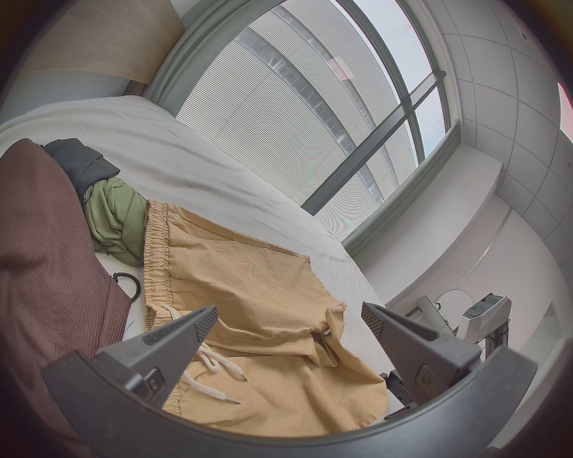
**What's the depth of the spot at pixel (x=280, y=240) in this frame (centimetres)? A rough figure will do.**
Its depth is about 51 cm.

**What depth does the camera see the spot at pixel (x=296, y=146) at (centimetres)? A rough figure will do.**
About 118 cm from the camera.

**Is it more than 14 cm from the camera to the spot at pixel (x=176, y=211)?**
Yes

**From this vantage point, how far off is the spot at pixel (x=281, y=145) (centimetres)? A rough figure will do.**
The spot at pixel (x=281, y=145) sits about 113 cm away.

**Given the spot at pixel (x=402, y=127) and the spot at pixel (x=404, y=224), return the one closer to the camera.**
Closer: the spot at pixel (x=402, y=127)

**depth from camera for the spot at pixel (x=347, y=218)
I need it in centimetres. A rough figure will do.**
176 cm.

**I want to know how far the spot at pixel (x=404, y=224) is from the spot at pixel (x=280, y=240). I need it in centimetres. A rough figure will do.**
Around 206 cm, point to point.

